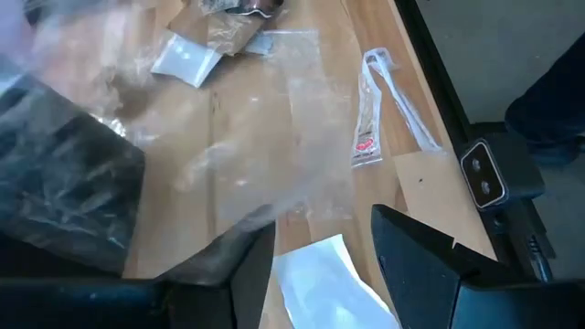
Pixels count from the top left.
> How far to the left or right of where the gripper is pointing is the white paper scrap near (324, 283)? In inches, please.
Right 0.6 in
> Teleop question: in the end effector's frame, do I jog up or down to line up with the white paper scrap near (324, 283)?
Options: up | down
down
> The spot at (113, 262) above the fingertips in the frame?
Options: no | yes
no
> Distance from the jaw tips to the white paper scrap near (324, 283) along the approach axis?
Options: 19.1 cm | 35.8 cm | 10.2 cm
10.2 cm
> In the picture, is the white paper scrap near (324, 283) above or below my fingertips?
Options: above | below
below
